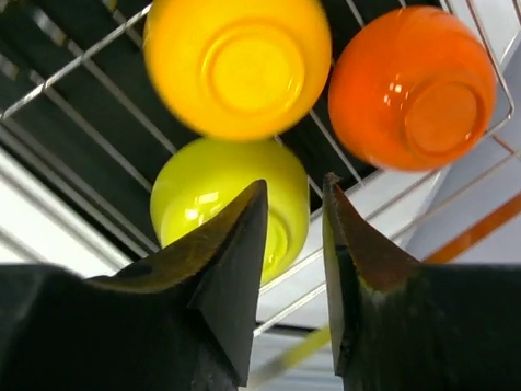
Q1. To place the dish rack at (41, 90) at the horizontal centre of the image, should we move it left or right? Return JSON.
A1. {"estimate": "right"}

Q2. Which direction, right or left, gets the small orange bowl at (413, 85) over to the yellow-orange bowl at (238, 41)? Return JSON.
A2. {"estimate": "left"}

Q3. In terms of the image's left and right, which way does the lime green bowl at (201, 179) go to reach the dish rack at (41, 90)? Return JSON.
A3. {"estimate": "left"}

Q4. Is the small orange bowl at (413, 85) too wide to grasp if the fingers open to 0.2 m? Return JSON.
A4. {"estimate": false}

